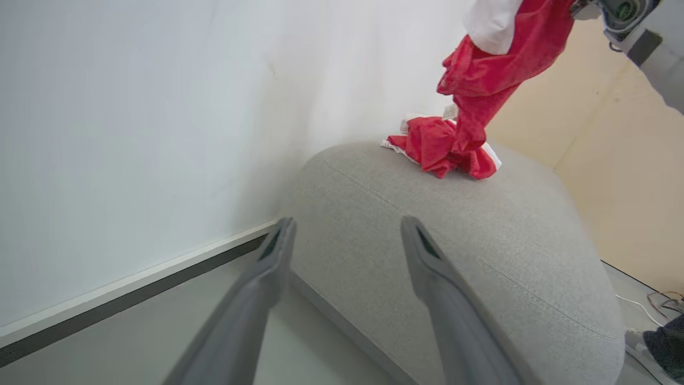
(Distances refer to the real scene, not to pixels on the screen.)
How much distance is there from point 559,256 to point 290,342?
1.561ft

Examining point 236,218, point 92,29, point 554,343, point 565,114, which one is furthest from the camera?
point 565,114

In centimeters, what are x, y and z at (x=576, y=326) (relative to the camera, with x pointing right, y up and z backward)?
(28.3, -15.0, -30.4)

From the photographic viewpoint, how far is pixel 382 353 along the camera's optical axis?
0.434 meters

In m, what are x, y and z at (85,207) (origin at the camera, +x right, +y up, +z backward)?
(-0.340, -0.006, -0.328)

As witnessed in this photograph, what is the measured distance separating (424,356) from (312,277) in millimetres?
222

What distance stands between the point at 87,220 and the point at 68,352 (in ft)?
0.717

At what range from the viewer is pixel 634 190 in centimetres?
98.9

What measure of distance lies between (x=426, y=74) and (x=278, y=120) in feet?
2.228

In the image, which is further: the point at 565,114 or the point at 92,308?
the point at 565,114

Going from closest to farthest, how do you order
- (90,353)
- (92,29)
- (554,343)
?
(92,29) < (554,343) < (90,353)

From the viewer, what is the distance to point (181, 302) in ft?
1.620

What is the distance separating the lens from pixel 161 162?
1.245 ft

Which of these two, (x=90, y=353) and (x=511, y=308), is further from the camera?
(x=90, y=353)

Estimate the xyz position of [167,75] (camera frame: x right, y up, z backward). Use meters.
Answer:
(-0.227, 0.166, -0.328)

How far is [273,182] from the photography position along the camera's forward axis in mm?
605

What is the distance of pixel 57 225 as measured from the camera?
31.1 centimetres

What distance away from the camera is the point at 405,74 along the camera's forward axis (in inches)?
32.31

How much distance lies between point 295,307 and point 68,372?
36.8 cm

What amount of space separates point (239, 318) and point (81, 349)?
52.7cm

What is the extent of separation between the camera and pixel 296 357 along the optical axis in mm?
482

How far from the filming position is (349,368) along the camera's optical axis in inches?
19.51

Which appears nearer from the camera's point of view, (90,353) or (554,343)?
(554,343)
